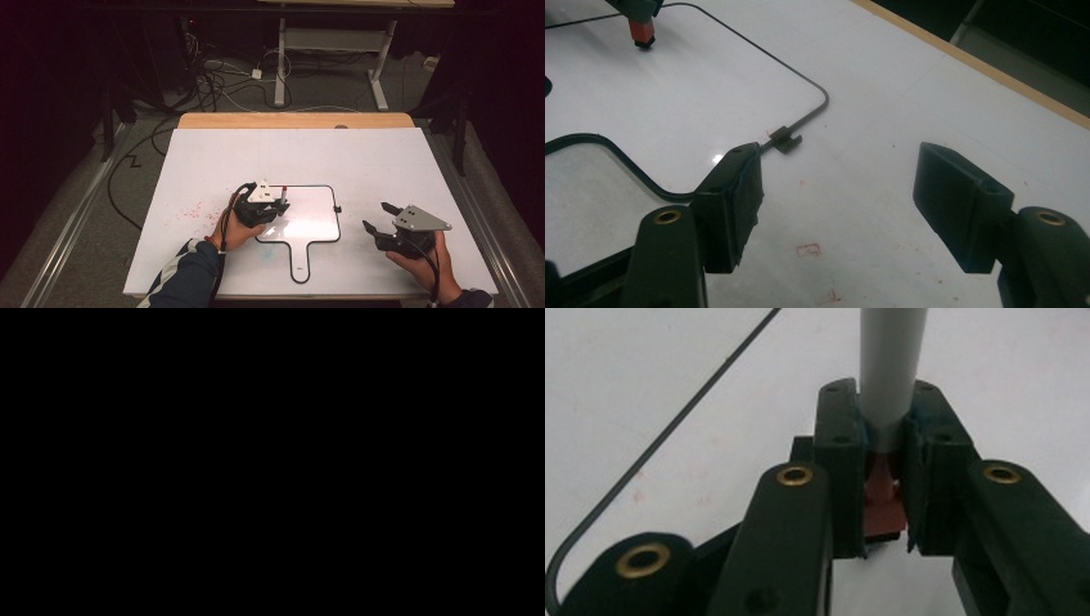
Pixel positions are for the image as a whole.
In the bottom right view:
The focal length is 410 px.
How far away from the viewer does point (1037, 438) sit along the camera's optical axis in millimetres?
142

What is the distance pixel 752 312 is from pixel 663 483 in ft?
0.314

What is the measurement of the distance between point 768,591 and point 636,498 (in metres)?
0.110

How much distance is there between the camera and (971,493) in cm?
7.0

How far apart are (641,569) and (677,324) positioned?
16.4cm

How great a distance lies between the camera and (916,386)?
0.346ft

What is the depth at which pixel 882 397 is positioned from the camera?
89 mm

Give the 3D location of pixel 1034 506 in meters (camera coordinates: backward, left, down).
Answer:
(-0.062, -0.034, 0.007)

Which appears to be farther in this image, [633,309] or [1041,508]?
[633,309]

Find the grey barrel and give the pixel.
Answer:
[899, 318]

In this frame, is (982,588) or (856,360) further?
(856,360)

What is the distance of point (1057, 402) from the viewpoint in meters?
0.150

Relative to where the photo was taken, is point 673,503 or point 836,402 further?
point 673,503

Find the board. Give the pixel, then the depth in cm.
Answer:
(1024, 384), 15.6 cm

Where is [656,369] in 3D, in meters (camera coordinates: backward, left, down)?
(-0.183, 0.069, -0.040)

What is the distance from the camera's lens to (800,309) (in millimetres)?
193

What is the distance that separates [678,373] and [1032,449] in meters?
0.145

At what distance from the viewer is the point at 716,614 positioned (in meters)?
0.048

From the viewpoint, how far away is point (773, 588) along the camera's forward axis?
0.168 feet
